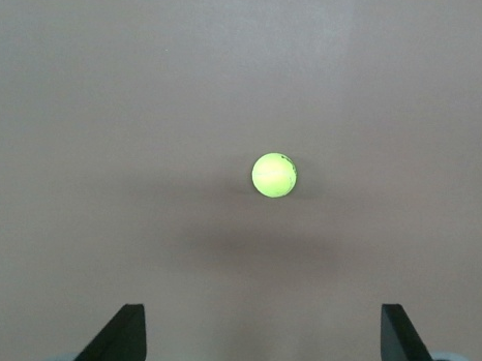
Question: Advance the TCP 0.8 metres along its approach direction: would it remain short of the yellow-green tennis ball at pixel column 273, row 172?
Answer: no

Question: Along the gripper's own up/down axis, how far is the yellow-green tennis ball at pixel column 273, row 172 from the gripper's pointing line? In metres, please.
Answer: up: 0.006 metres

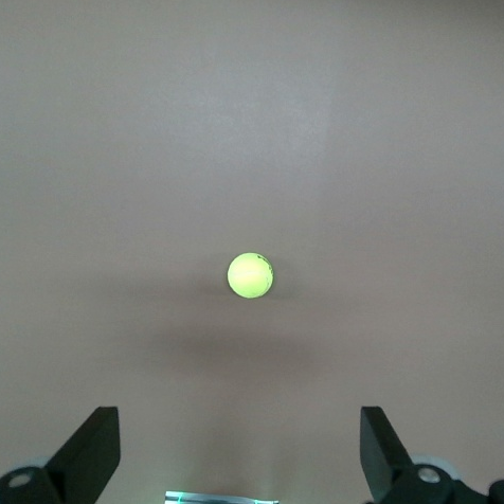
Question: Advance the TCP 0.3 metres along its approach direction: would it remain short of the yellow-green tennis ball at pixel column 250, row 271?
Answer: yes

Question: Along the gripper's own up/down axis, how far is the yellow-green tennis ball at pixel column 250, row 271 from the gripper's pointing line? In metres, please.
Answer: up: 0.006 metres

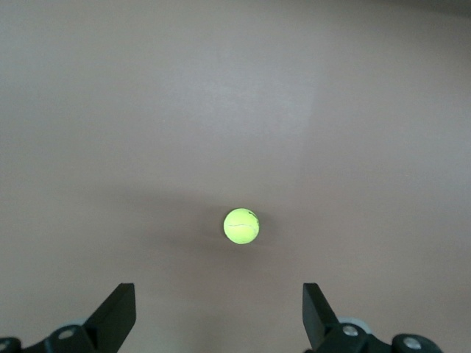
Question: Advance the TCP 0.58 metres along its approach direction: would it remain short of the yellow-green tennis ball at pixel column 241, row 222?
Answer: no

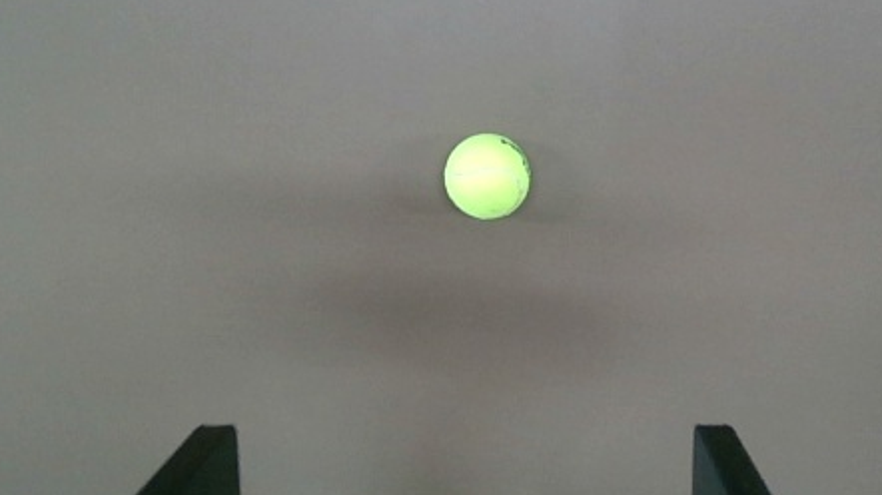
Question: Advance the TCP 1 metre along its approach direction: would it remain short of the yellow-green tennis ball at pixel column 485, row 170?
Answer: no

